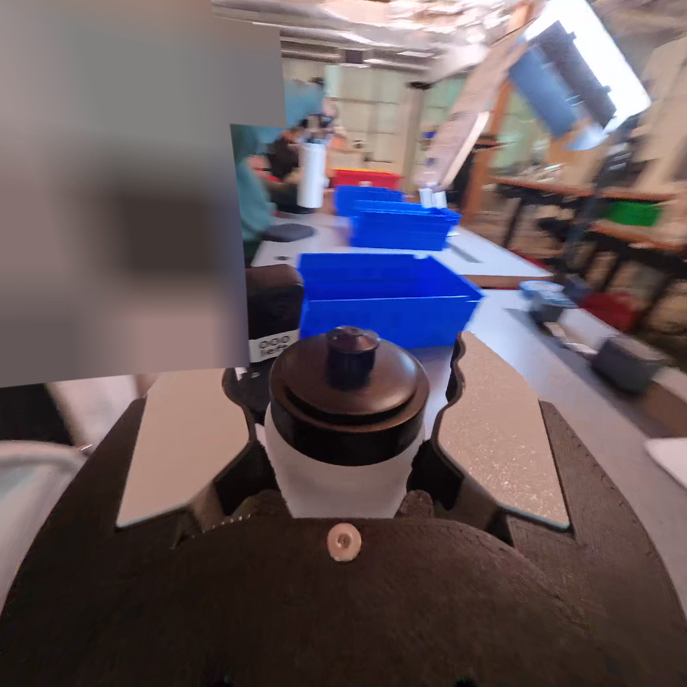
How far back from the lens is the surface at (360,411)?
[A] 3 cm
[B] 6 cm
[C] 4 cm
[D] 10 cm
[D] 10 cm

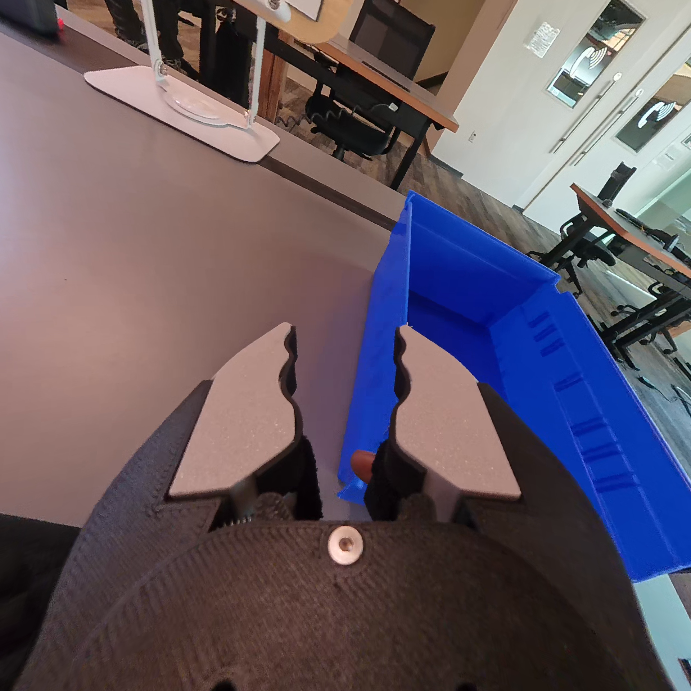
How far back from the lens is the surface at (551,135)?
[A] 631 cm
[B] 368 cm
[B] 368 cm

